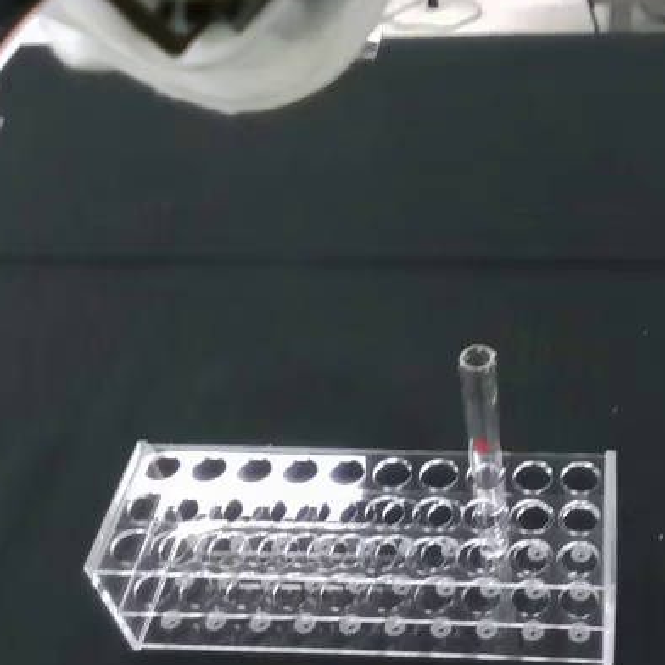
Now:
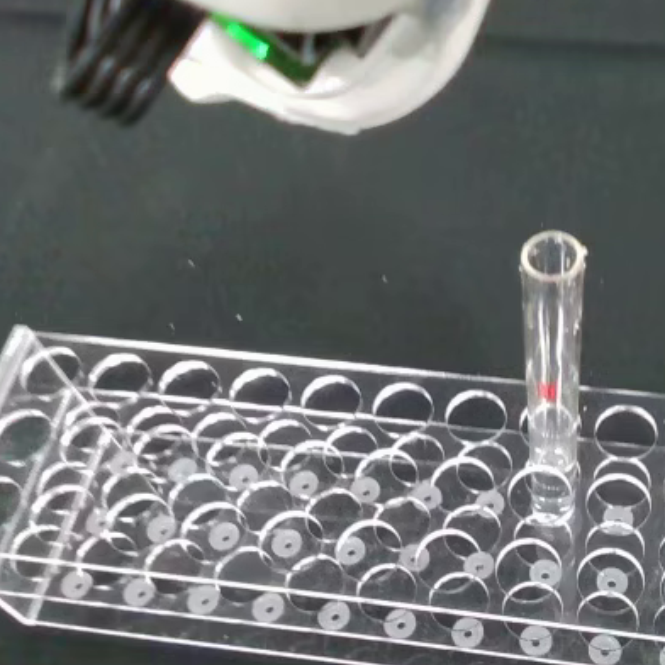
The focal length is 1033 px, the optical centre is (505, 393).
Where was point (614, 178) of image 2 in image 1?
[525, 342]
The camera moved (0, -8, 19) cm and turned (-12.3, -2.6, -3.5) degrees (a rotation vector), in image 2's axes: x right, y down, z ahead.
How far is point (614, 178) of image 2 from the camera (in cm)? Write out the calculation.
In image 1: (525, 342)
Lens distortion: small
Corrected for the turn = (525, 342) rotated by (12.3, 2.6, 3.5) degrees = (584, 116)
Parallax in y = 116 - 178 = -62 px
Pixels from centre = 116 - 393 = -277 px
Depth = (focal length * move down - pixels from centre * move ahead) / parallax = (1033 * (-8) - (-277) * 19) / (-62) = (-8264 - (-5263)) / (-62) = -3001 / (-62) = 48.4 cm
